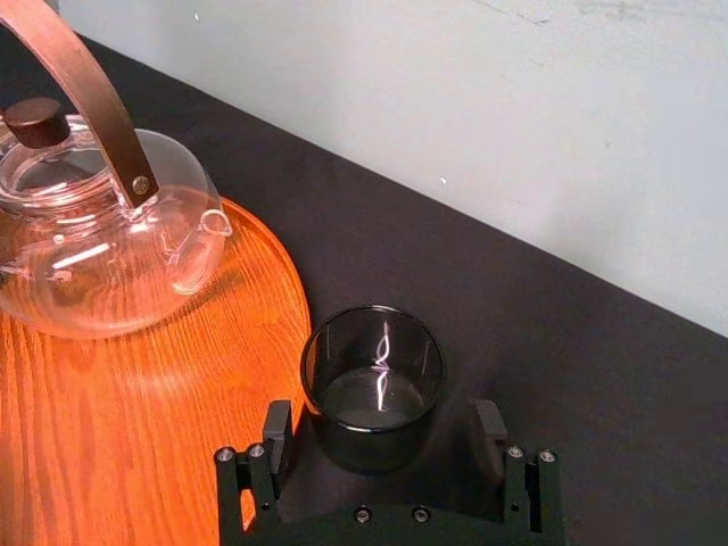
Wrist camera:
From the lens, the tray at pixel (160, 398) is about 25.0cm away.
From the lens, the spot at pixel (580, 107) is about 26.0cm away.
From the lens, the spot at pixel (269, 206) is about 37.0cm away.
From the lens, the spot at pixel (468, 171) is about 33.9cm away.
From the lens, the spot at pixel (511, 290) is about 30.5cm away.
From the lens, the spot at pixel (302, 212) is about 36.4cm away.
